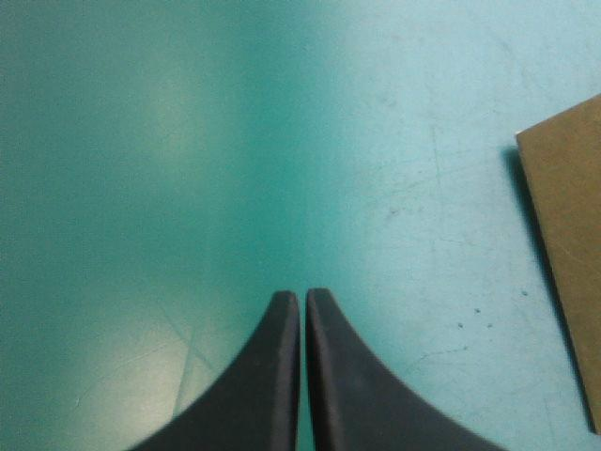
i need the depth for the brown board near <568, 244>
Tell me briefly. Approximately 26.5 centimeters.
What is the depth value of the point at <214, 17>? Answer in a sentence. The point at <214, 17> sits about 36.4 centimeters away.
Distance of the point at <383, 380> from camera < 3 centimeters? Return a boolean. False
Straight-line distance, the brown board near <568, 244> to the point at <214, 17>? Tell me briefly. About 29.2 centimeters apart.
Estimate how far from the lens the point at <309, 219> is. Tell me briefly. 31.2 centimeters, roughly.
